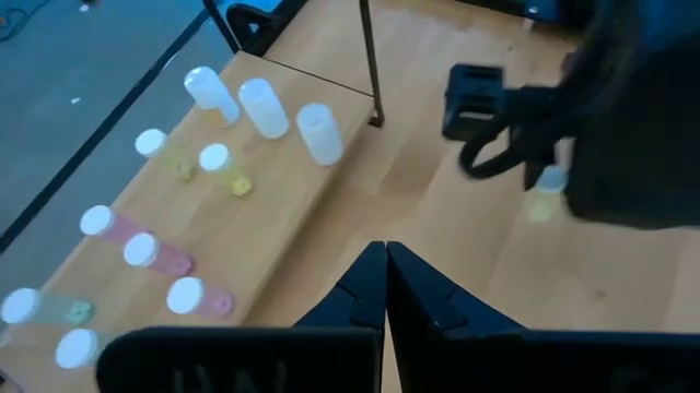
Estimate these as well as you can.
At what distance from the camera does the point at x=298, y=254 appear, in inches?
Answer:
About 14.6 inches.
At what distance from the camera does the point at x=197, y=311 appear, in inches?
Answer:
About 10.4 inches.
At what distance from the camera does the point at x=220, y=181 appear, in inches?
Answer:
About 14.4 inches.
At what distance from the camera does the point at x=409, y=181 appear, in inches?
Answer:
About 15.3 inches.
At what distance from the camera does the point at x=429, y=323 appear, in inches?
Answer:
About 2.4 inches.
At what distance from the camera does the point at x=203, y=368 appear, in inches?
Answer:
About 1.4 inches.
